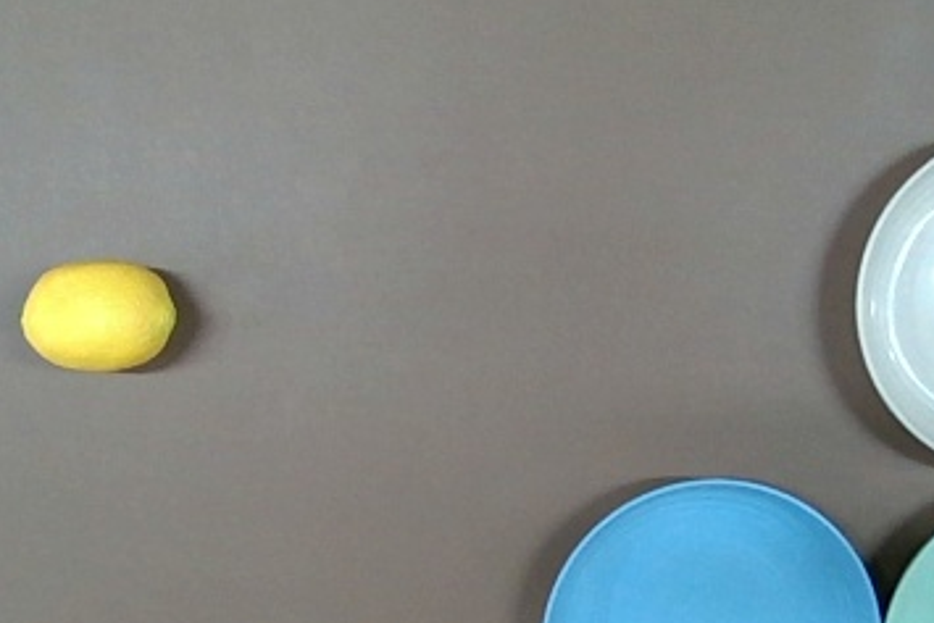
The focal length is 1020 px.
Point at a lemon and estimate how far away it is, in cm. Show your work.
Position in the image: (101, 314)
Edges: (22, 316), (174, 316)
Span in pixels = 174 - 22 = 152 px
Actual span: about 8.2 cm
Distance = focal length * actual span / span in pixels = 1020 * 8.2 / 152 = 55.0 cm
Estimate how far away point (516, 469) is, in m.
0.610
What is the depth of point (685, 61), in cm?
59.3
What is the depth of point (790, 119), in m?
0.595
